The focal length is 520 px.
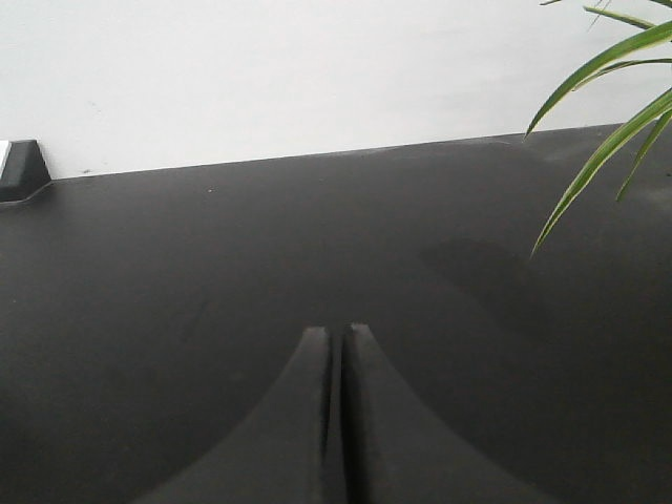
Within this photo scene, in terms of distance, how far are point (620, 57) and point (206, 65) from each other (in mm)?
569

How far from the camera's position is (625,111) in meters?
0.862

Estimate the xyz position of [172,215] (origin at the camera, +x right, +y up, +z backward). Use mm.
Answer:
(-208, 22, -660)

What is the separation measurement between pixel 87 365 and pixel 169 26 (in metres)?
0.537

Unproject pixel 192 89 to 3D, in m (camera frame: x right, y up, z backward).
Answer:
(-0.220, 0.220, -0.797)

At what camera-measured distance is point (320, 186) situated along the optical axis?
0.710m

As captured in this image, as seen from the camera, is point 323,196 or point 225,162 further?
point 225,162

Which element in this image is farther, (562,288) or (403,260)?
(403,260)

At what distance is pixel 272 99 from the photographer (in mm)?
811

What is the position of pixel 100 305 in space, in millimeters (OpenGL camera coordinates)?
(-218, -67, -481)

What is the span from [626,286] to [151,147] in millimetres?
696

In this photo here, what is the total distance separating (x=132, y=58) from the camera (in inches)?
30.36

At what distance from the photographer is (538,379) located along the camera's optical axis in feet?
1.147

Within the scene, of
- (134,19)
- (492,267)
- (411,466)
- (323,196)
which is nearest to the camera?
(411,466)

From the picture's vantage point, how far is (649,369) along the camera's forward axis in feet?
1.147

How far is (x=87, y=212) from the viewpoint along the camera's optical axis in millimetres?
692

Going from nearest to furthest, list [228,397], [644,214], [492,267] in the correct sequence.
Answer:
1. [228,397]
2. [492,267]
3. [644,214]

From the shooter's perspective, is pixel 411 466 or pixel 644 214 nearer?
pixel 411 466

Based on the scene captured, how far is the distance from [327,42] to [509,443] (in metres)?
0.635

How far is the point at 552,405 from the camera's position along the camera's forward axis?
1.077 ft

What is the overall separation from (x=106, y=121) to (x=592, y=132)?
29.89 inches

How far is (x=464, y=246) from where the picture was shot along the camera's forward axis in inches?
20.64

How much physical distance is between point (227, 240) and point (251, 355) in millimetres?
212
